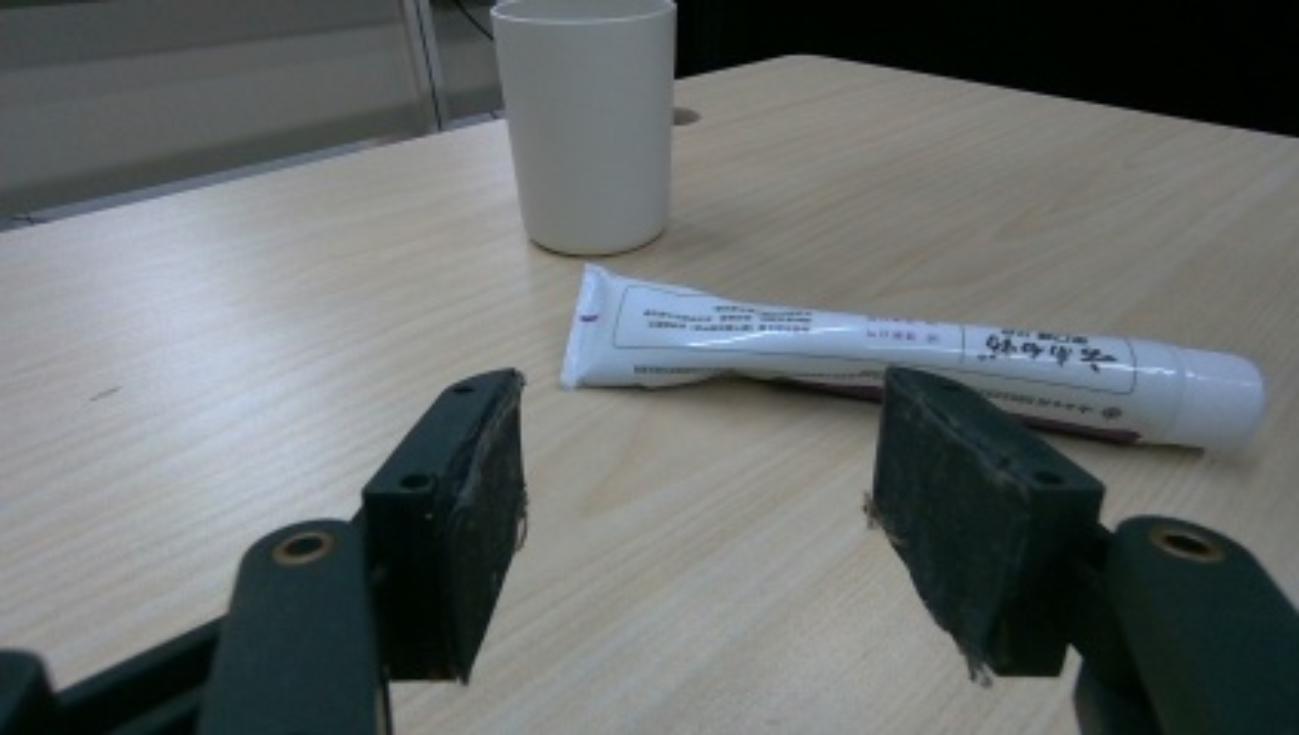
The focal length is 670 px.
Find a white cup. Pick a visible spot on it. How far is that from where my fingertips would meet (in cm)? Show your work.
Where the fingertips would meet: pixel (709, 406), depth ≈ 11.2 cm
White cup: pixel (583, 50), depth ≈ 24.3 cm
Forward = object depth − fingertip depth = 24.3 − 11.2 = 13.1 cm
Right of the fingertips ≈ -3.4 cm
Down from the fingertips ≈ -12.3 cm
Distance = √(forward² + right² + down²) = √(13.1² + (-3.4)² + (-12.3)²) = 18.3 cm
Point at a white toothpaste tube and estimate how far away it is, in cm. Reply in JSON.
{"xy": [660, 335], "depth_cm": 21.0}
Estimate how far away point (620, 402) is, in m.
0.21
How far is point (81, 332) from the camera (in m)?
0.26
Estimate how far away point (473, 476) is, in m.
0.08
